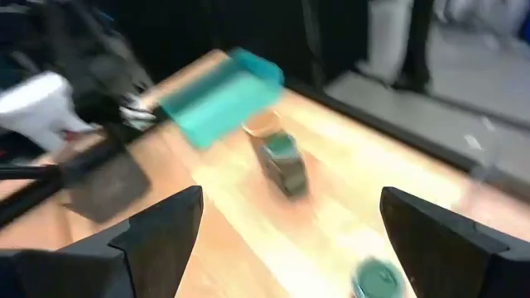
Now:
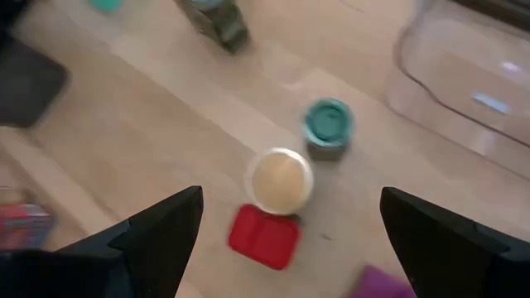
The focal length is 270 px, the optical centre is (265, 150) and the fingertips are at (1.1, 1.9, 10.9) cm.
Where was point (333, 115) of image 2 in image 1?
[385, 277]
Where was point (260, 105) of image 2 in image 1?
[309, 251]
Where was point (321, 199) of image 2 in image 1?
out of view
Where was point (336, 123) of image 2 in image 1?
[388, 286]
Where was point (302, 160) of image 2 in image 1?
out of view
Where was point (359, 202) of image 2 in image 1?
out of view
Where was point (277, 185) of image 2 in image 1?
out of view
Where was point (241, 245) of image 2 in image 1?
out of view
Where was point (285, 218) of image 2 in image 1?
out of view
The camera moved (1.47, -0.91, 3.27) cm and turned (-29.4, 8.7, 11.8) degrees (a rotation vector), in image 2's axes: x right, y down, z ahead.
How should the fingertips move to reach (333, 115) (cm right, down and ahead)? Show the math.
Same point in image 1: (385, 277)
Lens distortion: small
Without the rotation = (385, 277) rotated by (29.4, -8.7, -11.8) degrees = (338, 109)
Parallax in y = 109 - 115 = -6 px, too small to triangulate
Depth by eye ≈ 23.3 cm
Right of the camera = (x - centre x) × depth / focal length = (333 - 265) × 23.3 / 270 = 5.9 cm
Down from the camera = (y - centre y) × depth / focal length = (115 - 150) × 23.3 / 270 = -3.0 cm
From the fingertips = (right, down, depth) - fingertips = (5.9, -3.0, 23.3) - (1.1, 1.9, 10.9) = (4.8, -4.9, 12.4) cm
Is that point where the fingertips would close? no
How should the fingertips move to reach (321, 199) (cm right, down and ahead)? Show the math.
Same point in image 1: out of view, so can't triangulate
Depth by eye ≈ 32.9 cm
Right of the camera = (x - centre x) × depth / focal length = (321 - 265) × 32.9 / 270 = 6.8 cm
Down from the camera = (y - centre y) × depth / focal length = (199 - 150) × 32.9 / 270 = 6.0 cm
From the fingertips = (right, down, depth) - fingertips = (6.8, 6.0, 32.9) - (1.1, 1.9, 10.9) = (5.7, 4.1, 22.0) cm
Is that point where the fingertips would close? no
